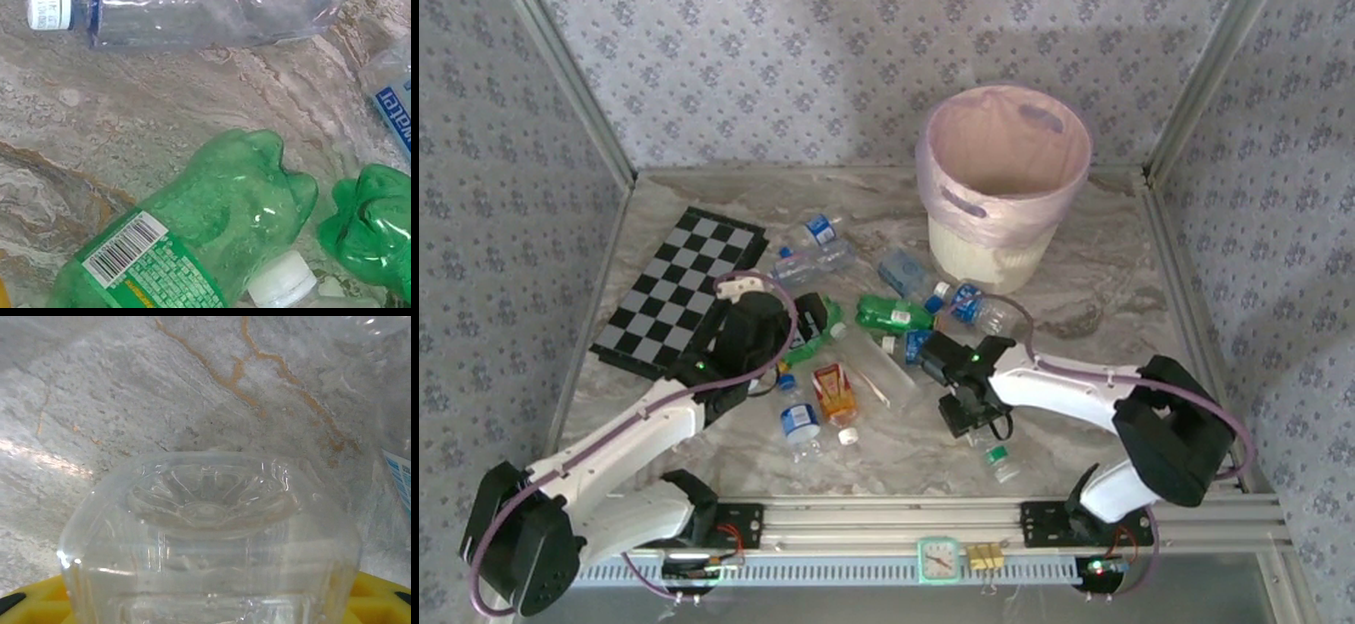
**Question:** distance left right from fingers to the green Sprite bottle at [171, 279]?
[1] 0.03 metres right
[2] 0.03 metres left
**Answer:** [2] 0.03 metres left

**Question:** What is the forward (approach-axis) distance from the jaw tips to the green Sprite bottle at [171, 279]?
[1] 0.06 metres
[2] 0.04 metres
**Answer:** [1] 0.06 metres

